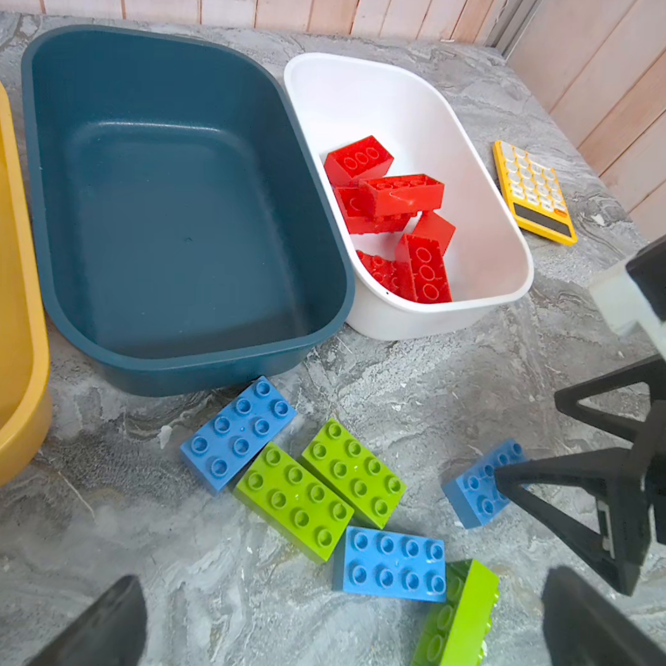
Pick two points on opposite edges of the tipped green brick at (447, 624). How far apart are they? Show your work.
Actual span ≈ 3.5 cm
Opposite edges: (426, 617), (485, 637)
Span in the image = √((485 − 426)² + (637 − 617)²) = 62 px
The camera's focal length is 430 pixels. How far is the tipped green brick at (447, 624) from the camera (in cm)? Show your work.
Depth = focal length × actual span ÷ span in the image = 430 × 3.5 ÷ 62 = 24.3 cm
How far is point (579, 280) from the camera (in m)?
0.46
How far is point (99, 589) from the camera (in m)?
0.21
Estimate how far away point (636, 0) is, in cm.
55.3
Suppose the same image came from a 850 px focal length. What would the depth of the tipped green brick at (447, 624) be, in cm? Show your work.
Depth = focal length × actual span ÷ span in the image = 850 × 3.5 ÷ 62 = 48.0 cm
